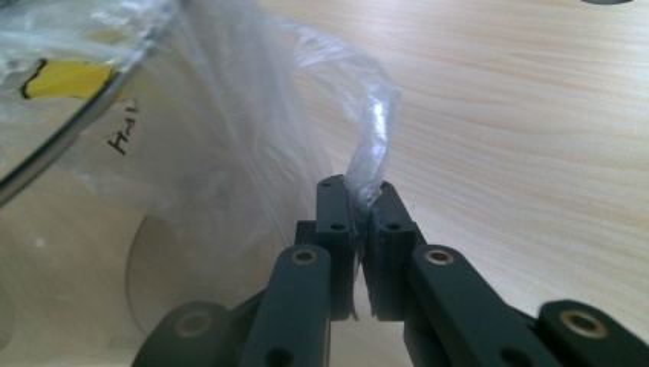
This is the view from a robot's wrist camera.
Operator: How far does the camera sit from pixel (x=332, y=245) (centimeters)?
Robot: 8.1
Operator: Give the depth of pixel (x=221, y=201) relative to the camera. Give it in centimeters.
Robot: 21.6
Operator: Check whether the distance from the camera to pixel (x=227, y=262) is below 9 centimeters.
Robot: No
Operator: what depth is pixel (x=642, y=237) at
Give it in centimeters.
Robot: 16.5
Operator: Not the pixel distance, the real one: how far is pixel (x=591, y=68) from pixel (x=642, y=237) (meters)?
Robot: 0.121
